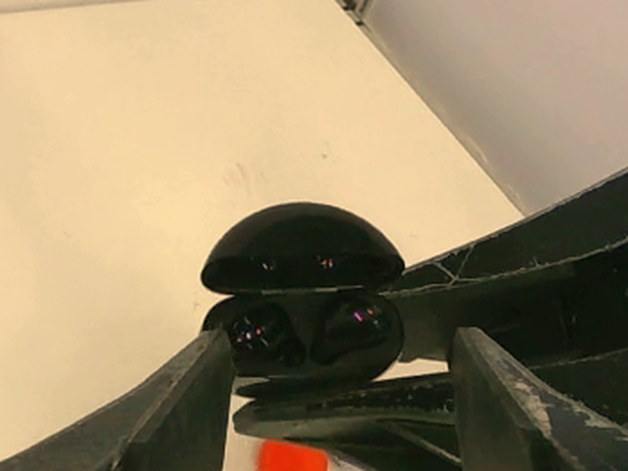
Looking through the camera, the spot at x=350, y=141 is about 28.5 inches away.
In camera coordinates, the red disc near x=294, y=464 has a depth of 18.5 inches.
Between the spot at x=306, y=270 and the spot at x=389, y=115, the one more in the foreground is the spot at x=306, y=270.
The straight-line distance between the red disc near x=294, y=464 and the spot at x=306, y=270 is 13.6 inches.
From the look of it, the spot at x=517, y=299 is 7.5 inches from the camera.
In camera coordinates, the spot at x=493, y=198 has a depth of 29.7 inches.
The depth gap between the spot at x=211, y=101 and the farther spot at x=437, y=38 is 7.0 inches.
